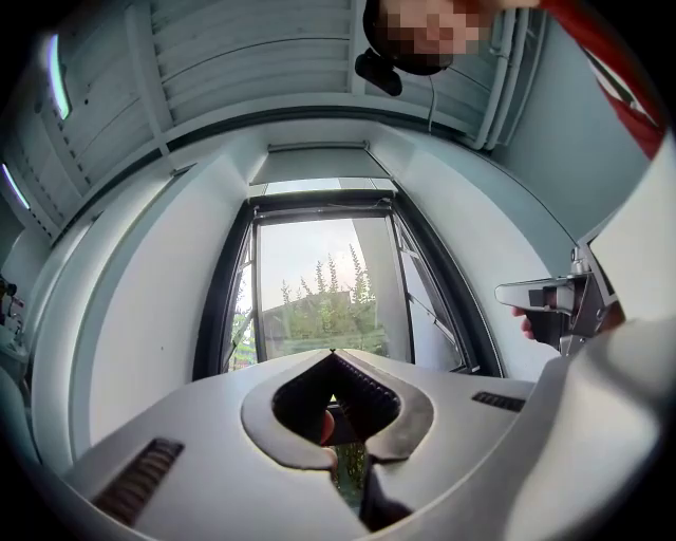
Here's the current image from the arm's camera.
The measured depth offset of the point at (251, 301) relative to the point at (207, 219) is 247 mm.
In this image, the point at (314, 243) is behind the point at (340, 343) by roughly 96 mm.
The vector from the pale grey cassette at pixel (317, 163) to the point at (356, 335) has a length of 954 mm.
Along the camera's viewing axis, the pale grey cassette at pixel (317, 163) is 842 mm out.
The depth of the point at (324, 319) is 660 mm.
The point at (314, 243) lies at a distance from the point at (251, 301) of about 378 mm.
